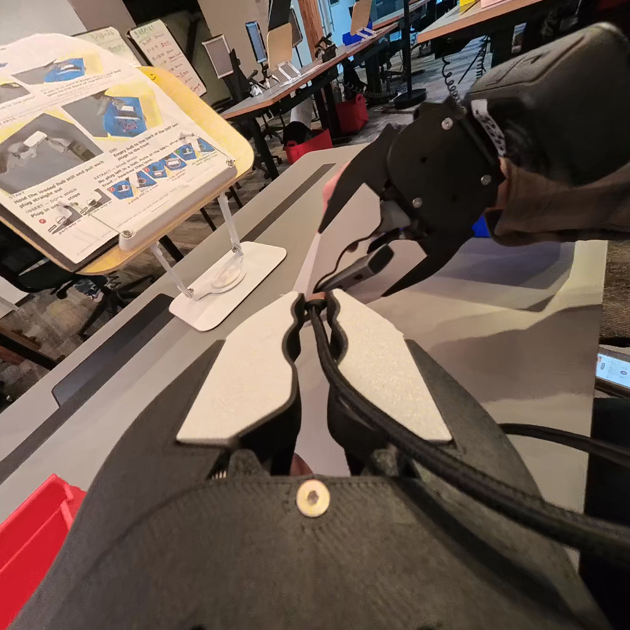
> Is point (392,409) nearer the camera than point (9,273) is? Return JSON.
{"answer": true}
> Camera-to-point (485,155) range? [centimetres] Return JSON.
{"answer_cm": 15.4}
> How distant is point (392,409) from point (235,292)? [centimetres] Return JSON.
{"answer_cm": 45.3}
